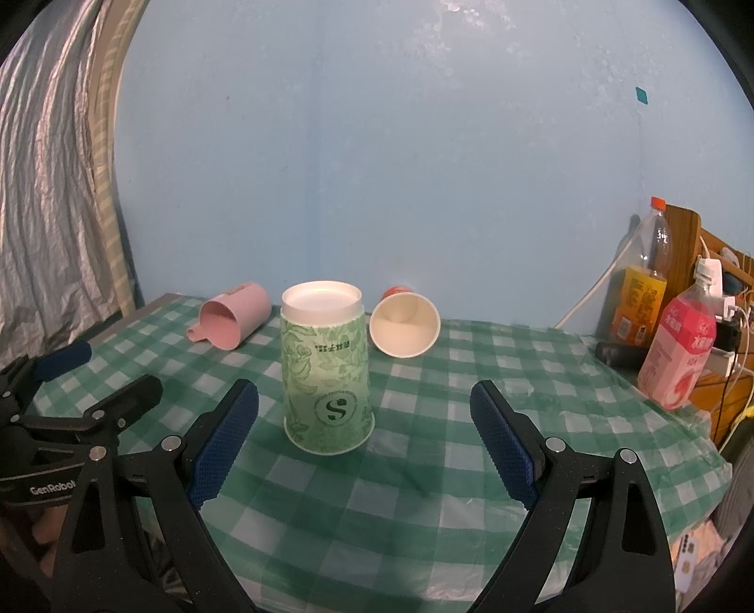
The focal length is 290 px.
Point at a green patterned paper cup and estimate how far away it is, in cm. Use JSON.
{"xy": [323, 324], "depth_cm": 18.3}
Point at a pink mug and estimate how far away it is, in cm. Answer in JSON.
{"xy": [218, 316], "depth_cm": 38.3}
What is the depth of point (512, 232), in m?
0.381
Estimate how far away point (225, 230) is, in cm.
46.2
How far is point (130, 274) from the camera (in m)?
0.533
